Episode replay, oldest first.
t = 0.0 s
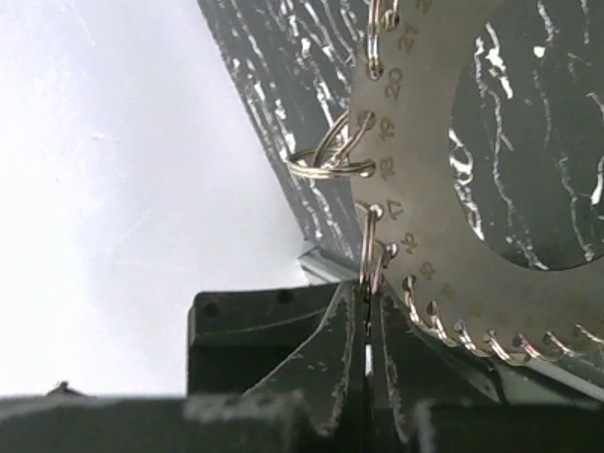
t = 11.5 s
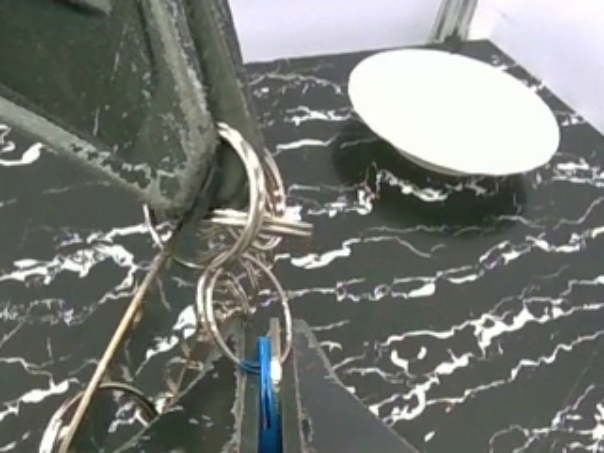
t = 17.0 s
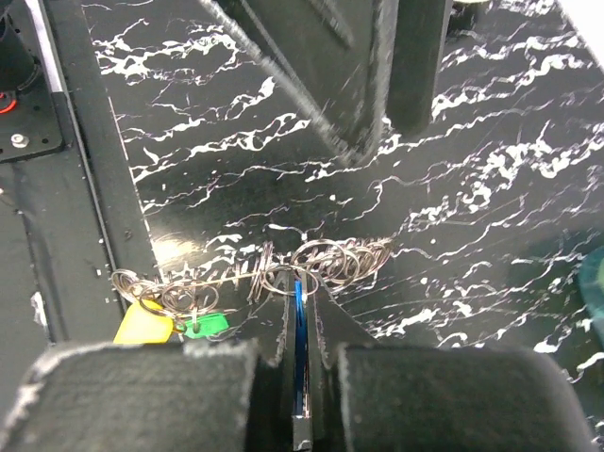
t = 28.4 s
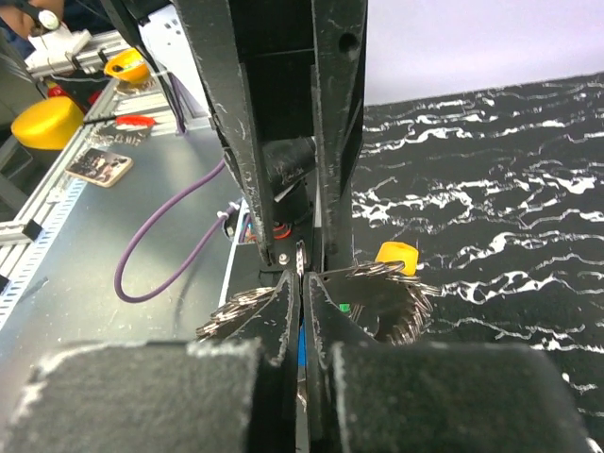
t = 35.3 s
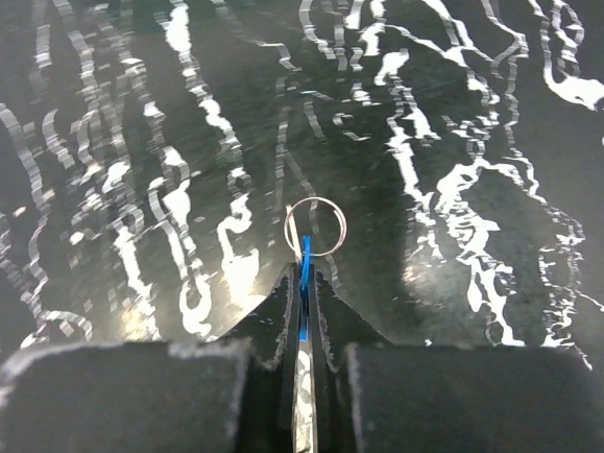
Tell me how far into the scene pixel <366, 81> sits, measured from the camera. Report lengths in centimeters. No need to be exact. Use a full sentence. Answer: The camera is separated from pixel <366, 81> by 24 centimetres.
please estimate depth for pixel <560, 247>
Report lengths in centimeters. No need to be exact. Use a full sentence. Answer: From the viewpoint of this photo, pixel <560, 247> is 22 centimetres away.
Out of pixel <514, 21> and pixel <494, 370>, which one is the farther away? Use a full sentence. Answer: Between pixel <494, 370> and pixel <514, 21>, the one that lies farther from the camera is pixel <514, 21>.
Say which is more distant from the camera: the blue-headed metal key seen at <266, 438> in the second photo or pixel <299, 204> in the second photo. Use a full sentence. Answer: Of the blue-headed metal key seen at <266, 438> in the second photo and pixel <299, 204> in the second photo, the one with the larger depth is pixel <299, 204> in the second photo.
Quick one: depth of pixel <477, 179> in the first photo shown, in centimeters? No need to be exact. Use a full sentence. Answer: Pixel <477, 179> in the first photo shown is at a depth of 35 centimetres.
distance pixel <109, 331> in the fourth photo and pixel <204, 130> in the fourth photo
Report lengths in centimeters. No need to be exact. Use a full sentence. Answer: The direct distance between pixel <109, 331> in the fourth photo and pixel <204, 130> in the fourth photo works out to 42 centimetres.
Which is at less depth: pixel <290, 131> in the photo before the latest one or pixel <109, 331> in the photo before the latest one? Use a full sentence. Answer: Looking at pixel <290, 131> in the photo before the latest one and pixel <109, 331> in the photo before the latest one, the camera sits closer to pixel <290, 131> in the photo before the latest one.
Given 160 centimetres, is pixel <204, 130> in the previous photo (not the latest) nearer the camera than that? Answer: Yep
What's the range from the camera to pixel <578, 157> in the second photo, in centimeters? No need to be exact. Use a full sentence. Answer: From where the picture was taken, pixel <578, 157> in the second photo is about 77 centimetres away.
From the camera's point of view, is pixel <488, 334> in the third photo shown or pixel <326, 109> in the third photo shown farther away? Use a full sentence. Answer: Comparing how far pixel <326, 109> in the third photo shown and pixel <488, 334> in the third photo shown are from the camera, the farther is pixel <488, 334> in the third photo shown.
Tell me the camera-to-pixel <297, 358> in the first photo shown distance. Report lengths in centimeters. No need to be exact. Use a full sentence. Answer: Pixel <297, 358> in the first photo shown lies at roughly 10 centimetres from the camera.
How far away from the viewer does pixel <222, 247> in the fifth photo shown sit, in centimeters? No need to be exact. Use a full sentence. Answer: Pixel <222, 247> in the fifth photo shown lies at roughly 26 centimetres from the camera.
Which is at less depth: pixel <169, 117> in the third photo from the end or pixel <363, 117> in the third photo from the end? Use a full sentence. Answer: Between pixel <363, 117> in the third photo from the end and pixel <169, 117> in the third photo from the end, the nearer to the camera turns out to be pixel <363, 117> in the third photo from the end.
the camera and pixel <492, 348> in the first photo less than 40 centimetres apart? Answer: Yep
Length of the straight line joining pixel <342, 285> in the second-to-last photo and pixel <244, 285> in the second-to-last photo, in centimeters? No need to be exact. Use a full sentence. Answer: Taking depth into account, pixel <342, 285> in the second-to-last photo and pixel <244, 285> in the second-to-last photo are 34 centimetres apart.
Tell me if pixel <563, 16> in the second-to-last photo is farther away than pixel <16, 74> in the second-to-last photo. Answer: Nope
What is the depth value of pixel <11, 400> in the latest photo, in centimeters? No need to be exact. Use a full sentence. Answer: Measured from the camera, pixel <11, 400> in the latest photo is 3 centimetres away.
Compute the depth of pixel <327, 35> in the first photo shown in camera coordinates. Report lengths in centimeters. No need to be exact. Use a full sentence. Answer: The distance from the camera to pixel <327, 35> in the first photo shown is 43 centimetres.
